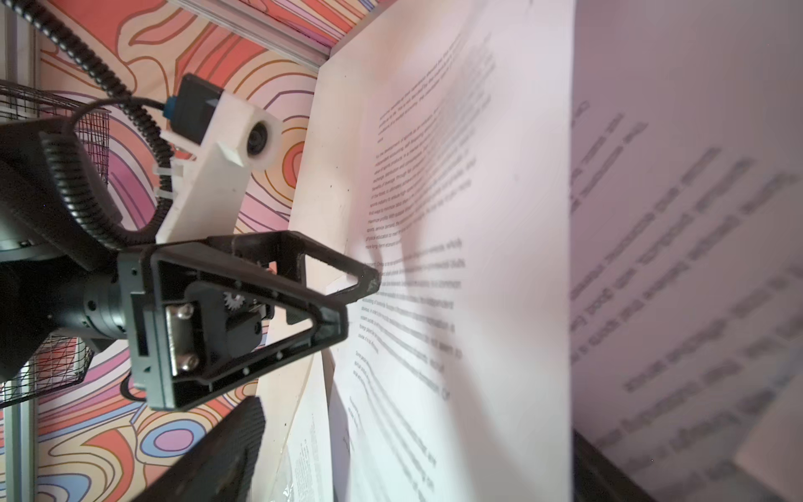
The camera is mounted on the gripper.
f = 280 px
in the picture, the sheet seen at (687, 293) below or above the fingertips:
above
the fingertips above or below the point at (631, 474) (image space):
above
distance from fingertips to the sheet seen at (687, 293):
8.8 cm
